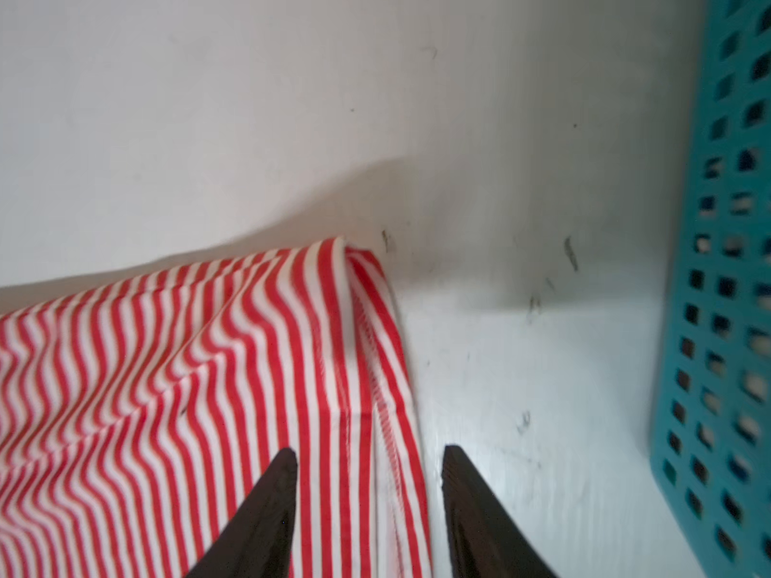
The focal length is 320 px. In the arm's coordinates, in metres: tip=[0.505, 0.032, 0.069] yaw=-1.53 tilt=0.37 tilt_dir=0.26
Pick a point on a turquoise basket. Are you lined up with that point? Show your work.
Turquoise basket: pixel (735, 450)
Going straight down, the gripper lands at: (372, 397)
Gap right in the picture ≈ 0.098 m
Gap up in the picture ≈ 0.009 m (as if seen from straight overhead; perspective puts the point's pixel below the landing spot)
Picture right, in the arm's axes = (cos(yaw), sin(yaw)) = (cos(-1.53), sin(-1.53)) = (0.041, -0.999)
Picture up, in the arm's axes = (-sin(yaw), cos(yaw)) = (0.999, 0.041)
Move = gap right × picture right + gap up × picture up = 0.098 × (0.041, -0.999) + 0.009 × (0.999, 0.041) = (0.013, -0.098) m
New position = tip + move = (0.505, 0.032) + (0.013, -0.098) = (0.518, -0.066) m
Length of the move = √(0.013² + (-0.098)²) = 0.099 m
Lined up (within 0.02 m)? 0.099 ≥ 0.02, so no
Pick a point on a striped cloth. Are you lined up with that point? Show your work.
Striped cloth: pixel (95, 418)
Going straight down, the gripper lands at: (372, 397)
Gap right in the picture ≈ -0.128 m
Gap up in the picture ≈ -0.015 m
Picture right, in the arm's axes = (cos(yaw), sin(yaw)) = (cos(-1.53), sin(-1.53)) = (0.041, -0.999)
Picture up, in the arm's axes = (-sin(yaw), cos(yaw)) = (0.999, 0.041)
Move = gap right × picture right + gap up × picture up = -0.128 × (0.041, -0.999) + (-0.015) × (0.999, 0.041) = (-0.020, 0.127) m
New position = tip + move = (0.505, 0.032) + (-0.020, 0.127) = (0.485, 0.159) m
Length of the move = √((-0.020)² + 0.127²) = 0.129 m
Lined up (within 0.02 m)? 0.129 ≥ 0.02, so no
